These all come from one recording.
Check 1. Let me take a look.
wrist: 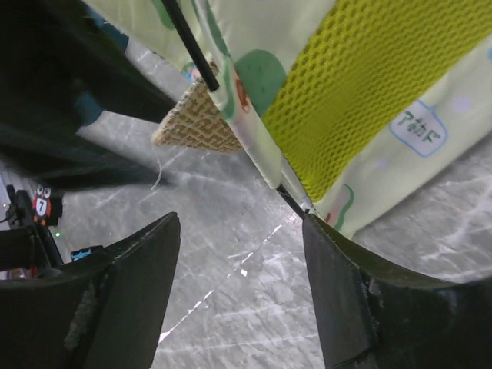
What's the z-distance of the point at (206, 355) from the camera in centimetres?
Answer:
Its depth is about 31.0 cm.
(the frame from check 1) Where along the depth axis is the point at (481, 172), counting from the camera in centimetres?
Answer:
Approximately 20.1 cm.
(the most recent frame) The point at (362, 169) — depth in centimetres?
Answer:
Looks like 19.5 cm.
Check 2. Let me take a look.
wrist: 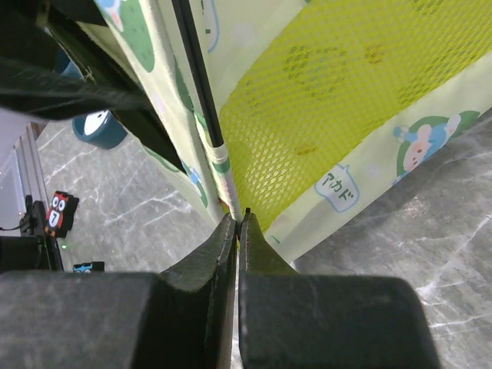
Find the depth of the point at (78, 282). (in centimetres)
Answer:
Roughly 3.3 cm from the viewpoint.
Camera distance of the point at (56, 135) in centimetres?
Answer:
Roughly 57.8 cm.
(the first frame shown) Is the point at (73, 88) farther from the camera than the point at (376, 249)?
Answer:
no
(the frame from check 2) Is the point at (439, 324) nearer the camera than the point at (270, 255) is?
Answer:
no
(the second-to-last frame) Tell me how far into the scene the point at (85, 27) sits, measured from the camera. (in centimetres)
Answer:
Close to 15.9 cm.
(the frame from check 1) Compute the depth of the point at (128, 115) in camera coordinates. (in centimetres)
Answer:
About 21.2 cm from the camera.
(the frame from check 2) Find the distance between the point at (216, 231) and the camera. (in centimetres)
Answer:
Close to 11.8 cm.
